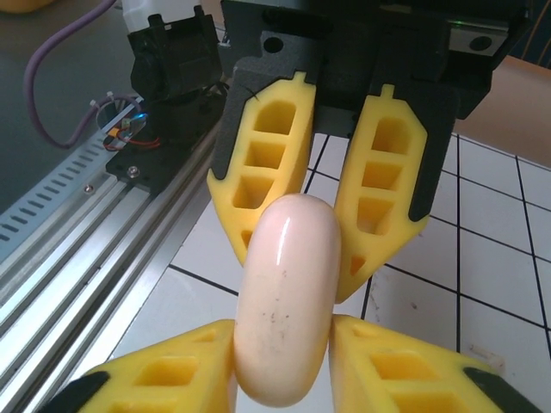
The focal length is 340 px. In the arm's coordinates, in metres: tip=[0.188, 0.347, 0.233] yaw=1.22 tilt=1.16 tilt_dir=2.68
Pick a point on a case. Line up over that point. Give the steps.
Case: pixel (288, 300)
Where the gripper would land: (282, 335)
Error right in the picture ≈ -0.004 m
Error up in the picture ≈ 0.001 m
Picture right, in the arm's axes = (cos(yaw), sin(yaw)) = (cos(1.22), sin(1.22)) = (0.344, 0.939)
Picture up, in the arm's axes = (-sin(yaw), cos(yaw)) = (-0.939, 0.344)
Move = error right · picture right + error up · picture up = -0.004 · (0.344, 0.939) + 0.001 · (-0.939, 0.344) = (-0.002, -0.003) m
New position = tip + move = (0.188, 0.347) + (-0.002, -0.003) = (0.186, 0.344) m
Distance to move = √((-0.002)² + (-0.003)²) = 0.004 m
Lined up before the move (within 0.02 m)? 0.004 < 0.02, so yes
